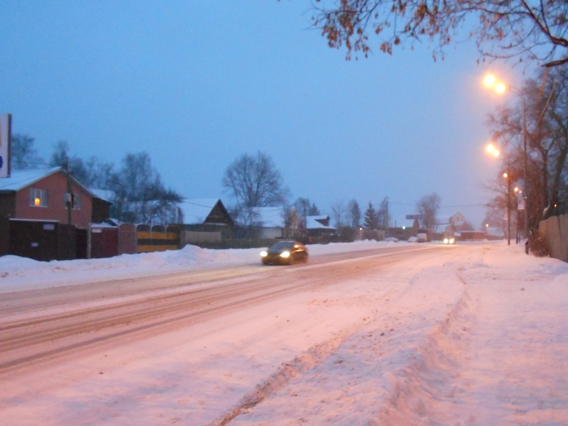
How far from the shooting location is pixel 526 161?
29883 mm

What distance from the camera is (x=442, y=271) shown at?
2035cm

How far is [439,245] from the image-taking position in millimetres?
64142

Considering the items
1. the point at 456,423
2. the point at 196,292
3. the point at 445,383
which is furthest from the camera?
the point at 196,292

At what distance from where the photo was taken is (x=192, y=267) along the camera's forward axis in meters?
25.0

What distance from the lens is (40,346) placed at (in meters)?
8.25

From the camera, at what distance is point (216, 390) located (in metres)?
6.19

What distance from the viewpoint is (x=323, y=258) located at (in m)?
33.5

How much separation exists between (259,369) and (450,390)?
254 centimetres

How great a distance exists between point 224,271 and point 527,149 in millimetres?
25007

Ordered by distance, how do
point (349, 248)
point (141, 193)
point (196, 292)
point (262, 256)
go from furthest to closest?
point (141, 193) → point (349, 248) → point (262, 256) → point (196, 292)

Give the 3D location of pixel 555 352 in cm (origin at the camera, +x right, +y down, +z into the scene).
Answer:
(391, 200, 742)

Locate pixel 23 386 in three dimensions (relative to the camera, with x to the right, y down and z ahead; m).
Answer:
(-3.20, 2.13, 6.20)

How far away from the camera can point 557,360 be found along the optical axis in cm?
699

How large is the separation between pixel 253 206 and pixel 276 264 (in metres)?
51.1

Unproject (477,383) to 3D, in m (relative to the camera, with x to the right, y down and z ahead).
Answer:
(2.35, 2.06, 6.22)

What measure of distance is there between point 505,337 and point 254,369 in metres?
4.39

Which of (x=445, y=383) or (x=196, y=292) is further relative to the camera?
(x=196, y=292)

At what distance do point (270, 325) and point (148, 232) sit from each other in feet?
83.4

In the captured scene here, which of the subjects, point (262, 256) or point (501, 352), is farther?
point (262, 256)

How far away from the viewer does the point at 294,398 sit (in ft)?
18.5

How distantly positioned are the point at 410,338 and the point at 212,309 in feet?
18.4
